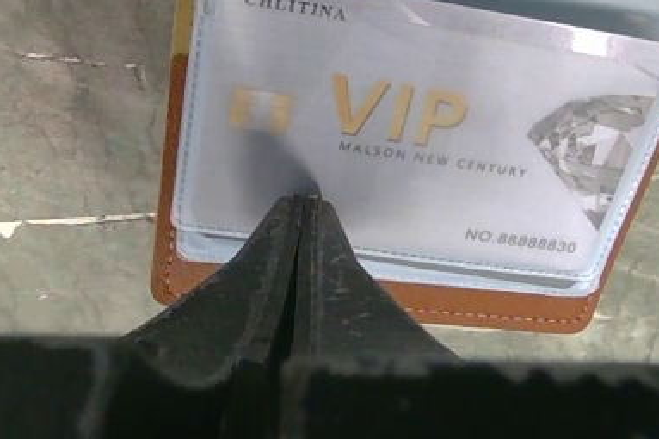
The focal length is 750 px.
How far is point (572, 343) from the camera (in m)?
0.192
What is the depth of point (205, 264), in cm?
15.7
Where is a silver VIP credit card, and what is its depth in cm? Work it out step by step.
Pixel: (463, 117)
Endpoints: (188, 95), (643, 170)
Size in pixels = √((643 - 188)² + (170 - 95)²) = 461 px
Physical size ≈ 9.4 cm
Depth = focal length × physical size / size in pixels = 750 × 9.4 / 461 = 15.3 cm
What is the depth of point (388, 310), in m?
0.089
